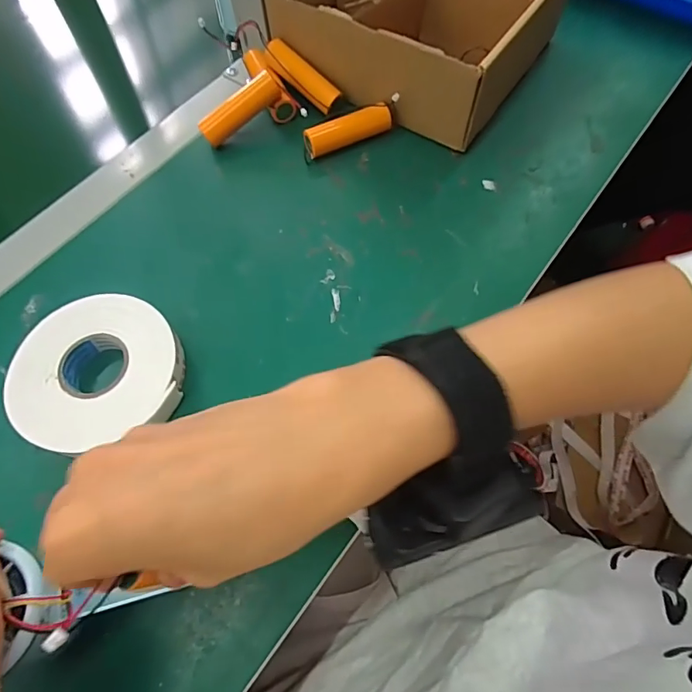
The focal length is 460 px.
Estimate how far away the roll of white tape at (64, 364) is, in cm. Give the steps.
Edges: (5, 375), (184, 375)
Actual size: about 11.5 cm
Size in pixels = 184 - 5 = 179 px
Depth = focal length * actual size / size in pixels = 460 * 11.5 / 179 = 29.6 cm
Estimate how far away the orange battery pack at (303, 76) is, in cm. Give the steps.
Edges: (266, 45), (333, 104)
Actual size: about 7.6 cm
Size in pixels = sqrt((333 - 266)^2 + (104 - 45)^2) = 89 px
Depth = focal length * actual size / size in pixels = 460 * 7.6 / 89 = 39.3 cm
